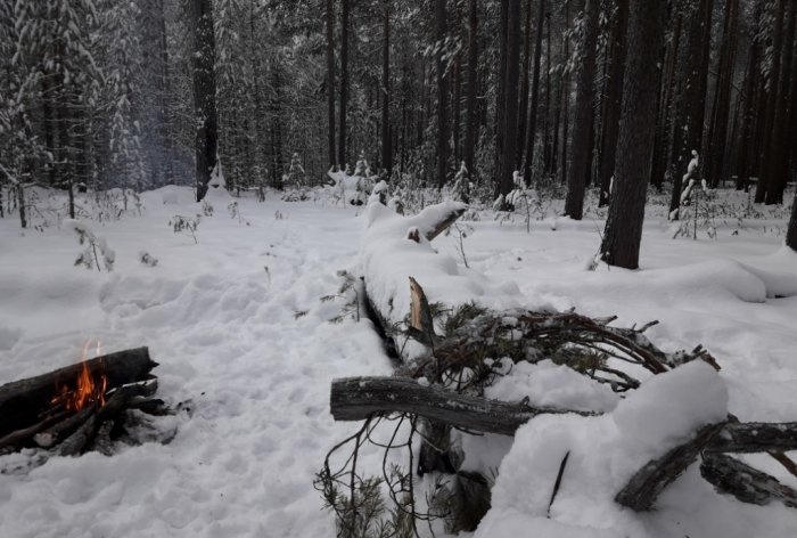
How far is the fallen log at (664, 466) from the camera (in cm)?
126.6
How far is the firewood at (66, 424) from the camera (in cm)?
266.8
